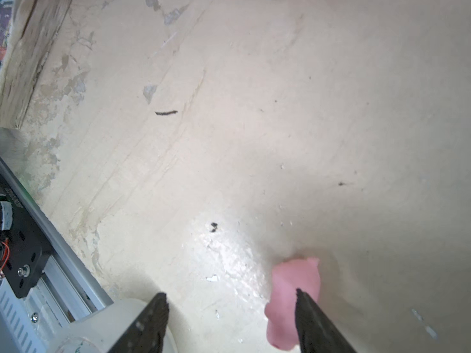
Input: What translation, sideways and vertical only, points the jaws at the soft pink toy? Give it in mm.
Output: right by 29, down by 34
Input: Estimate the camera's range to the soft pink toy. Give it in mm. Number only.
Output: 120
